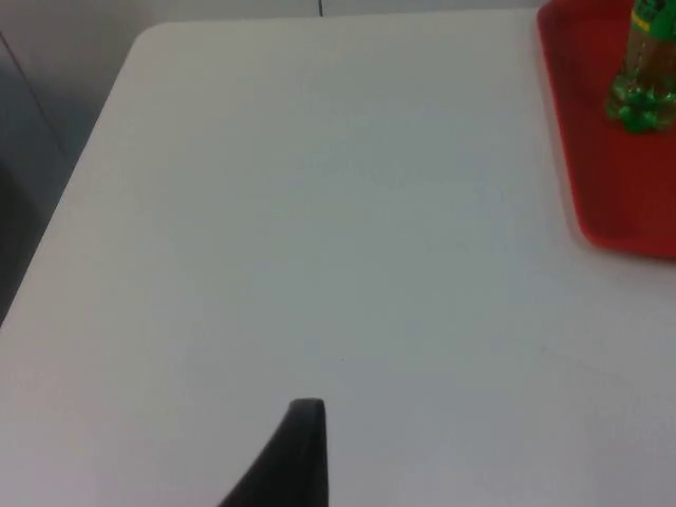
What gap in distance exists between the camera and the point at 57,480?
0.411 m

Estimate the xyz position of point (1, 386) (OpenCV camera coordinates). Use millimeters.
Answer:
(-238, 85, 457)

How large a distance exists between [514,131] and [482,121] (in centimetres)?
3.2

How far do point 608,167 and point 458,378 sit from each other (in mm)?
245

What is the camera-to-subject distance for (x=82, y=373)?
1.508ft

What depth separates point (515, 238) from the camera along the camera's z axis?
51.0 centimetres

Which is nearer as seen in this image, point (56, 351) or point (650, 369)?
point (650, 369)

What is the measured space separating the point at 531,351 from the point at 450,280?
8.0cm

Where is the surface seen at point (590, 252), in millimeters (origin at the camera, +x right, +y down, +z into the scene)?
(189, -9, 495)

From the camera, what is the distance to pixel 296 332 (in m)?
0.468

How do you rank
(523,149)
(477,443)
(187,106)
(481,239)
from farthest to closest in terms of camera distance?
(187,106), (523,149), (481,239), (477,443)

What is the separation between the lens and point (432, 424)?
41.6 cm

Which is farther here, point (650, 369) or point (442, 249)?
point (442, 249)

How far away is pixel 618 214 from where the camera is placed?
20.34 inches

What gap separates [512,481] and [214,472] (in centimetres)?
18.2

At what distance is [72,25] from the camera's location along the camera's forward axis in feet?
2.472

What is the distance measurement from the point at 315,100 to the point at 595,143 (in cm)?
26.3

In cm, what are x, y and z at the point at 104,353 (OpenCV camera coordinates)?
(-17.1, 6.3, 46.9)

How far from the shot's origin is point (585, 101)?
60.9cm

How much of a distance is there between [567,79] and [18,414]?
0.553 m

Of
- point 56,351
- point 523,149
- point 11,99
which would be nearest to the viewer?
point 56,351

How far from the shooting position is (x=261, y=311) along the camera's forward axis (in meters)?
0.482
